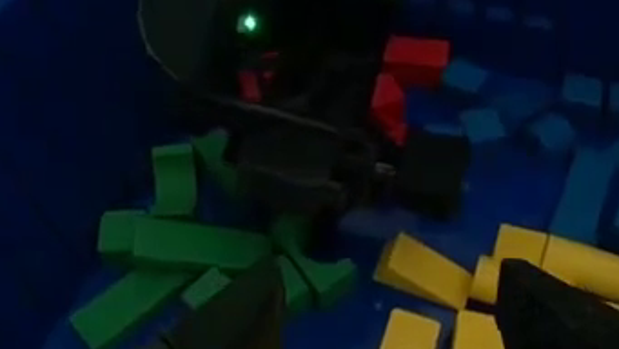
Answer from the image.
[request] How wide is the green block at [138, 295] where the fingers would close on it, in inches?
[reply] I'd say 1.2 inches.
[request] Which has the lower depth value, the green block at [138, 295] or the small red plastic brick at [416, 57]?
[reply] The green block is closer to the camera.
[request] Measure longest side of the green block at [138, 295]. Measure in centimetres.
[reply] I make the green block at [138, 295] about 6.7 centimetres.
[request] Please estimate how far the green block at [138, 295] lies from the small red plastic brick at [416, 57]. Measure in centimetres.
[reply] Just about 27.5 centimetres.
